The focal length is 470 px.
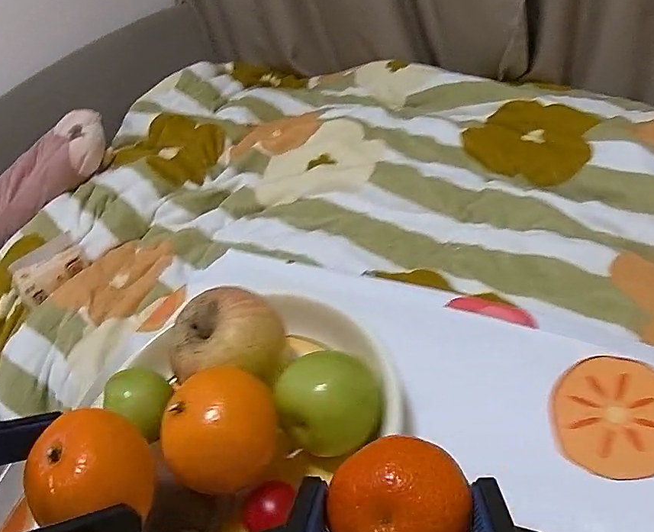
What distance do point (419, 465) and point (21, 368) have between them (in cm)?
81.2

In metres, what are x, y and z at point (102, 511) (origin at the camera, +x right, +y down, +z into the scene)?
(-0.078, 0.075, 0.128)

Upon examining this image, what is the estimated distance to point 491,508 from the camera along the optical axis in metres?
0.088

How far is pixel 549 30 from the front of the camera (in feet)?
3.006

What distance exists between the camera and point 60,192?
0.928 meters

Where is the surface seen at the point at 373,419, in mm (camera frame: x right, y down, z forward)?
(22, 72, 212)

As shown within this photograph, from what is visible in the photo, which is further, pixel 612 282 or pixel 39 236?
pixel 39 236

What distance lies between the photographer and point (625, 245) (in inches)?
21.68

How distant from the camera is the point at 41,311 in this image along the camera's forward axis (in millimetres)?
735

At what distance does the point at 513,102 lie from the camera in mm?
861

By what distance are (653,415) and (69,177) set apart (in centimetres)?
108.8

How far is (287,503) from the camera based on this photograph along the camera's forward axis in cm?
19.4

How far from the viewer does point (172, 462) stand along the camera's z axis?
0.193 metres

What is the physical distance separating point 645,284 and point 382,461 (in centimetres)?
54.1

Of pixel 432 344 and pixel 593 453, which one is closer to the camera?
pixel 593 453

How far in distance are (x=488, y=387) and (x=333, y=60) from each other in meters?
1.367

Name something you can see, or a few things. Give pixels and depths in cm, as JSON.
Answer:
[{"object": "fruit plate", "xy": [386, 362], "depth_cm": 23.9}, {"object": "mandarin", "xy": [399, 507], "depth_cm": 9.1}]

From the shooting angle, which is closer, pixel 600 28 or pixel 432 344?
pixel 432 344
